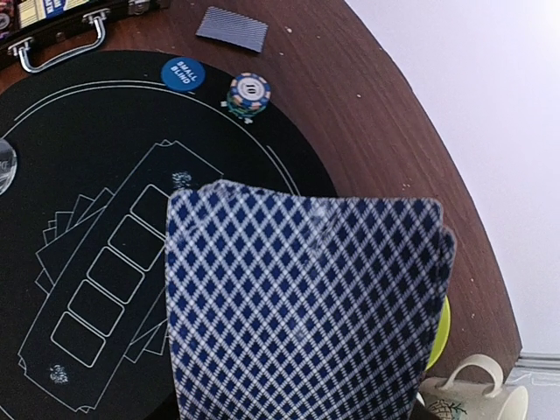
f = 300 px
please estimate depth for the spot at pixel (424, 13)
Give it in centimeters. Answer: The depth is 37.1 cm.
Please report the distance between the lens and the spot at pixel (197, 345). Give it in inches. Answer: Maybe 2.2 in.
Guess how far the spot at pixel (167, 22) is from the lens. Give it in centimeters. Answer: Somewhere near 30.3 cm.
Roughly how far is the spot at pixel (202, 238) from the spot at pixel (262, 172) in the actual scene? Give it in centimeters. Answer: ~24.8 cm
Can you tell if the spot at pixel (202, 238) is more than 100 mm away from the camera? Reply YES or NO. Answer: NO
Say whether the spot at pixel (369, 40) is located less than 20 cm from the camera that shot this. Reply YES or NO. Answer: NO
